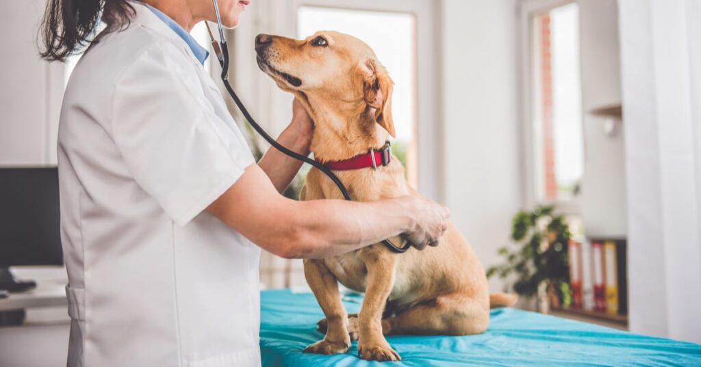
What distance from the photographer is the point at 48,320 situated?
2719mm

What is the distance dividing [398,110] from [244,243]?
9.19 feet

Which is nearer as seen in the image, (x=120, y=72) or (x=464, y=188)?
(x=120, y=72)

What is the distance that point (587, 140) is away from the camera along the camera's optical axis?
2996 mm

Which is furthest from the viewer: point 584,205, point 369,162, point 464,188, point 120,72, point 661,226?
point 464,188

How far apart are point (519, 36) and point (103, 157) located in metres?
3.36

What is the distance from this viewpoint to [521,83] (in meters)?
3.72

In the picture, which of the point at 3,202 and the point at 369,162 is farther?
the point at 3,202

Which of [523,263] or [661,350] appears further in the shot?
[523,263]

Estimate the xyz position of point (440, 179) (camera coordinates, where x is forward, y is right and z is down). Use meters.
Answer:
(3.58, 0.56, -0.03)

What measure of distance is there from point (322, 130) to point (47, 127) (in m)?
2.39

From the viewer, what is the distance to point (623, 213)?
2807mm

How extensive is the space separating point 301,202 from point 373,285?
0.81 feet

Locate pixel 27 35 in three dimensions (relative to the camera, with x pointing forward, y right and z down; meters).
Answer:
(2.94, -1.64, -0.75)

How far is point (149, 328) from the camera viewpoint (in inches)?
31.3

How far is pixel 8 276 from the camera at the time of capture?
2.42 m

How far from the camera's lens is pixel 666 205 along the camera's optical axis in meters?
1.72

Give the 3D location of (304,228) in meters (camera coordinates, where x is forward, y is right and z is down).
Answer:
(0.82, -0.07, 0.06)

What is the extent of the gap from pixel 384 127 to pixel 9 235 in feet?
6.58

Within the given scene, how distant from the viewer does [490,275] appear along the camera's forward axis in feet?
10.6

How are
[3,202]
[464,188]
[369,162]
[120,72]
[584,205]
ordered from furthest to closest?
[464,188], [584,205], [3,202], [369,162], [120,72]

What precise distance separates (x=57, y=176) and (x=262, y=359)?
1776 mm

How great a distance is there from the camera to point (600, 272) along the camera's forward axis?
263 centimetres
